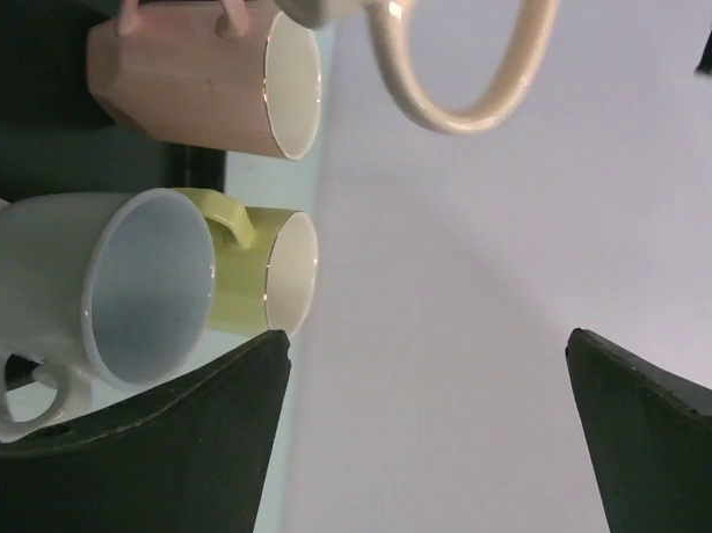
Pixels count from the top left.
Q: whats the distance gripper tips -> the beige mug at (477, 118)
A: About 6.4 centimetres
